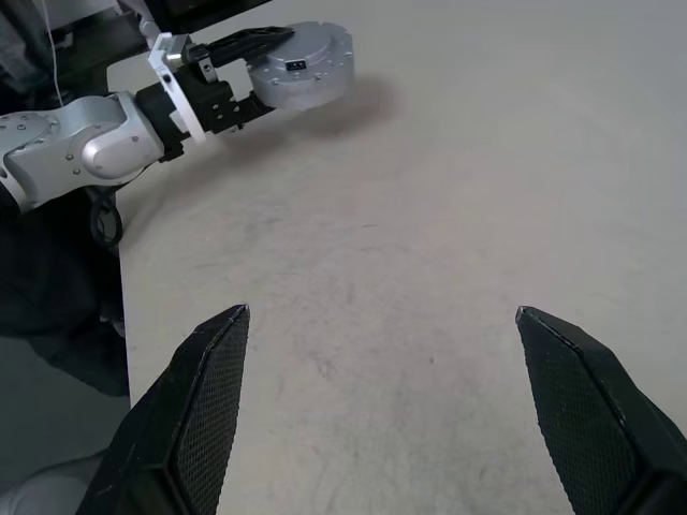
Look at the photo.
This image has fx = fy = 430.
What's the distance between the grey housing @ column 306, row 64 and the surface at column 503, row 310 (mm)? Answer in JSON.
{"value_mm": 227}
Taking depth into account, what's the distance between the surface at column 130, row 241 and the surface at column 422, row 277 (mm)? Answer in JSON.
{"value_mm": 255}
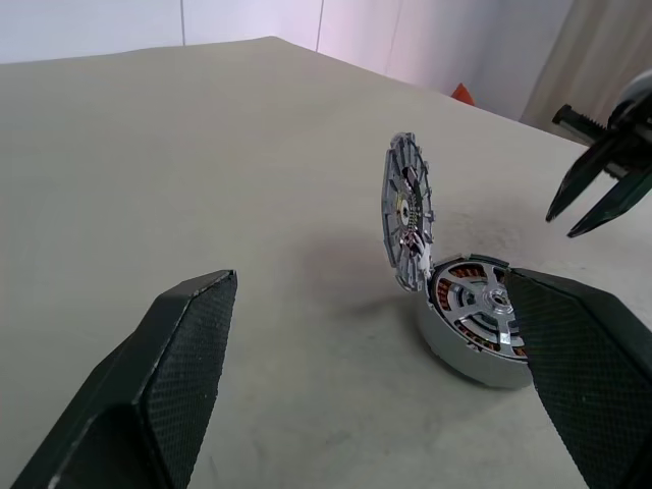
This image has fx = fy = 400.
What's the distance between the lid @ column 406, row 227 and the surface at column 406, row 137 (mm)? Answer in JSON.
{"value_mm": 49}
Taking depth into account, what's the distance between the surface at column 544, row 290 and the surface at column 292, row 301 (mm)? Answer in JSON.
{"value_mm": 184}
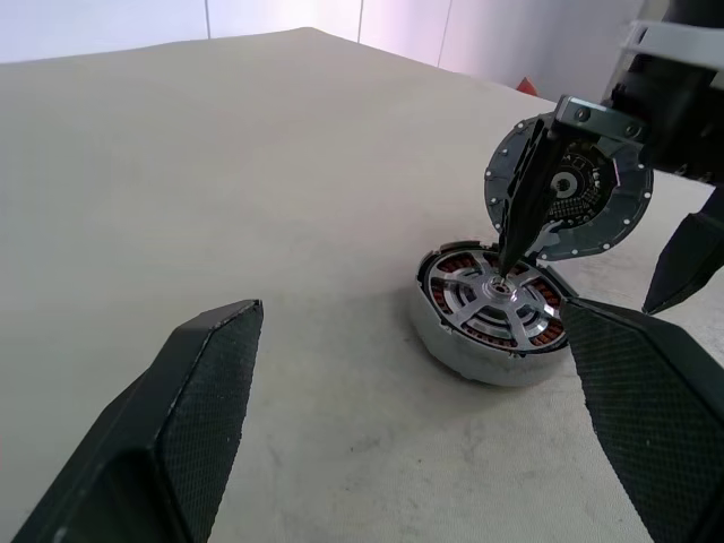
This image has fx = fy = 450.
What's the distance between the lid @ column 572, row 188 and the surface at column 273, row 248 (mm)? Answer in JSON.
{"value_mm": 177}
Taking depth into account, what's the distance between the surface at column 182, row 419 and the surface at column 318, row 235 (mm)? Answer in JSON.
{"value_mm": 246}
